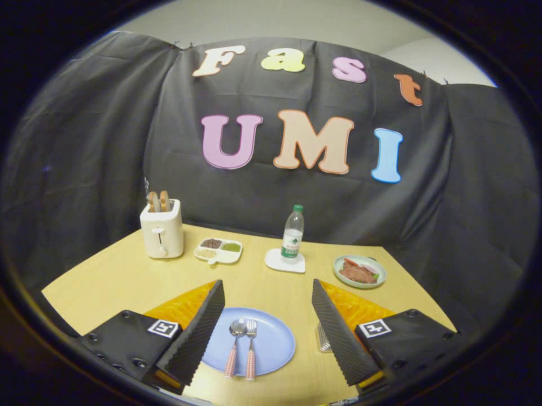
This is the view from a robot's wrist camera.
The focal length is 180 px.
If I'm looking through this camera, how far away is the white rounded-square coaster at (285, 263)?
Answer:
57.8 centimeters
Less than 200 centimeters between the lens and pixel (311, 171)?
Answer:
yep
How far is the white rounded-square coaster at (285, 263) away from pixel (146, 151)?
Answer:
99.2 centimeters
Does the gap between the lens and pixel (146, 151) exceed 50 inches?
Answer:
nope
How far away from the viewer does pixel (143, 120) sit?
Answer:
74.8 centimeters
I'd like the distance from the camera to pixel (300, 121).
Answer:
76.4 centimeters
